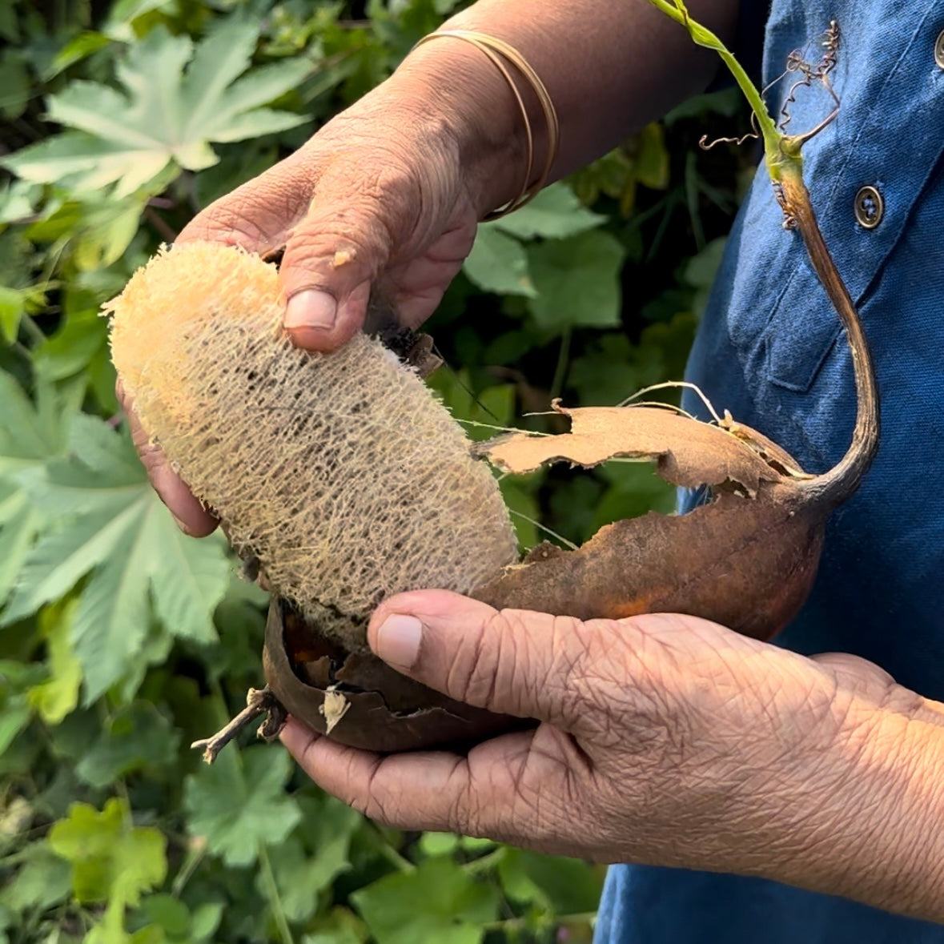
Which is more close to camera, the plant stalk seen at column 857, row 346 or the bracelet seen at column 542, row 98?
=> the plant stalk
Of the green leaf seen at column 158, row 111 and the loofah sponge, is the latter farther from the camera? Reply YES or NO.
=> NO
Estimate how far from the lens the brown gourd skin seen at column 648, row 552 is.
=> 0.361m
Please report the distance between the lens and the spot at pixel column 476, row 616.
=> 0.343m
what depth is the spot at pixel column 861, row 592 at
=> 0.403m
